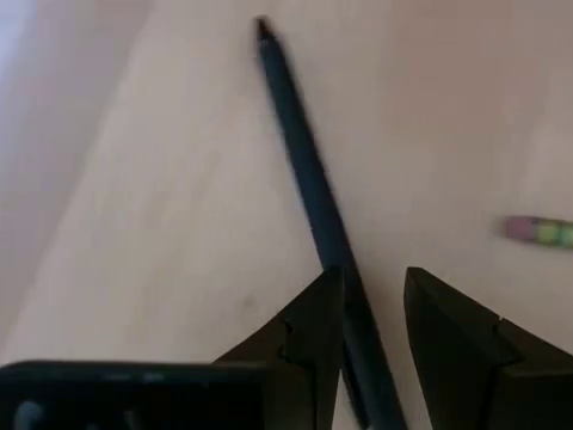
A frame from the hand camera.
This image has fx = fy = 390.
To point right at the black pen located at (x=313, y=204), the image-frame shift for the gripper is up.
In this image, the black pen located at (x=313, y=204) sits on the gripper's left.
